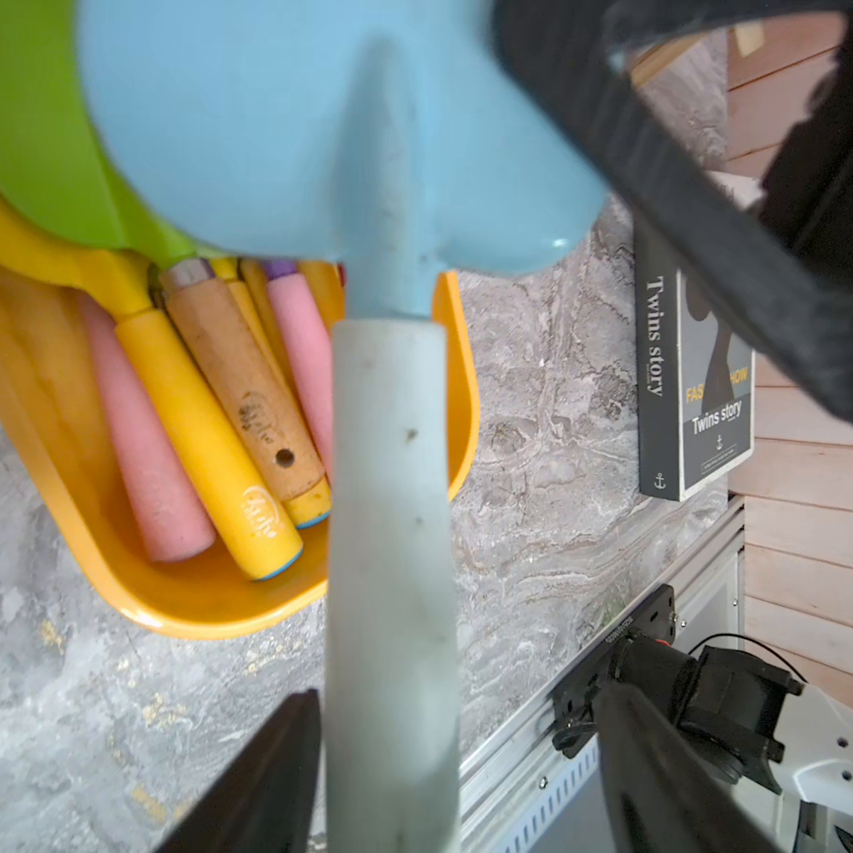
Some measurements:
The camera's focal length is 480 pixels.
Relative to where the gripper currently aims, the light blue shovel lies 18 millimeters left and 93 millimeters up.
